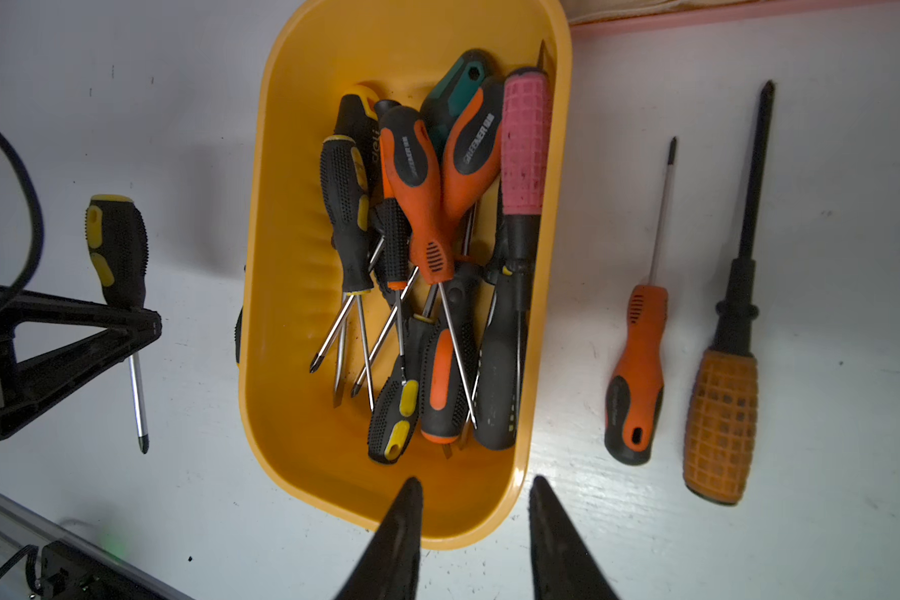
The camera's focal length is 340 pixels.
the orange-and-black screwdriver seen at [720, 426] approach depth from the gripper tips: 5 cm
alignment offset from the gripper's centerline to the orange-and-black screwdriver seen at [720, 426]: 11 cm to the right, then 3 cm down
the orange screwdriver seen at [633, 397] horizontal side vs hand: Right
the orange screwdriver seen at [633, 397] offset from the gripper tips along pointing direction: 7 cm
